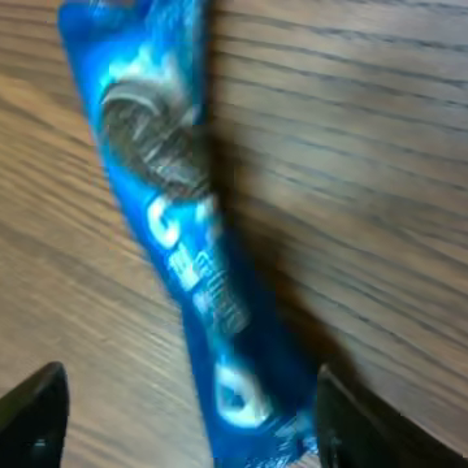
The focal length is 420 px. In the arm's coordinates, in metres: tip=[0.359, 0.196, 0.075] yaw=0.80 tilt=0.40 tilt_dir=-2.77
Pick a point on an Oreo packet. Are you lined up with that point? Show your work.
Oreo packet: at (181, 222)
Spot straight below the gripper: (255, 281)
Gap right in the image ≈ -0.024 m
Gap up in the image ≈ 0.023 m
Image right, in the arm's axes = (cos(yaw), sin(yaw)) = (cos(0.80), sin(0.80)) = (0.697, 0.717)
Image up, in the arm's axes = (-sin(yaw), cos(yaw)) = (-0.717, 0.697)
Move = gap right · image right + gap up · image up = -0.024 · (0.697, 0.717) + 0.023 · (-0.717, 0.697) = (-0.033, -0.001) m
Goal = tip + move = (0.359, 0.196) + (-0.033, -0.001) = (0.326, 0.195) m
Distance to move = √((-0.033)² + (-0.001)²) = 0.033 m
Lined up (within 0.02 m)? 0.033 ≥ 0.02, so no
